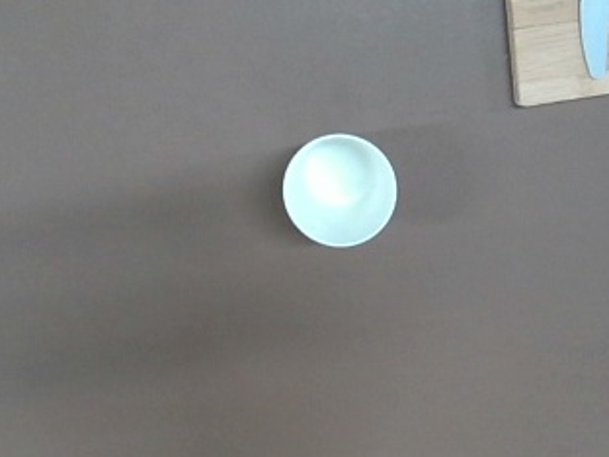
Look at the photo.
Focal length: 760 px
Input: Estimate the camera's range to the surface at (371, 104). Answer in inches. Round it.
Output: 23 in
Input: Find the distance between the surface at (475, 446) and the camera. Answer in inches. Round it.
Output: 25 in
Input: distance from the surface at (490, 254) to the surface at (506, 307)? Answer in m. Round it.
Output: 0.05 m
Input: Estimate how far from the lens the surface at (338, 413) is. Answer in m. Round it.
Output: 0.63 m
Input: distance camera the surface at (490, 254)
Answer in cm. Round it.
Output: 60 cm
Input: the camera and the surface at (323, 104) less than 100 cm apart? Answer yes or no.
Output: yes
